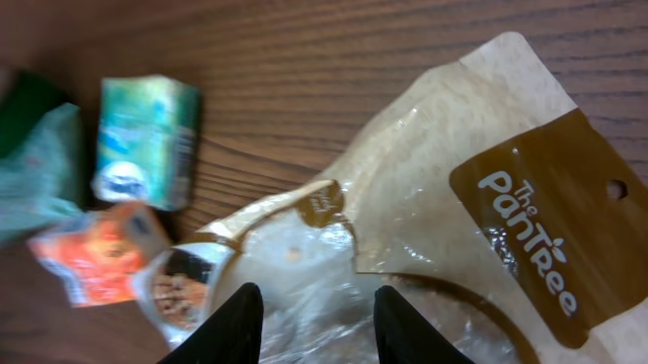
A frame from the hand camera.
fingers to the teal pack at (149, 104) forward along the approach axis (centimeters) = 11.4
the beige-brown pouch at (476, 171) ahead of fingertips along the gripper's pointing direction (centimeters) = 4.1
shift to point the fingers at the beige-brown pouch at (476, 171) (centimeters; count right and up as positive) = 5.8, 2.4
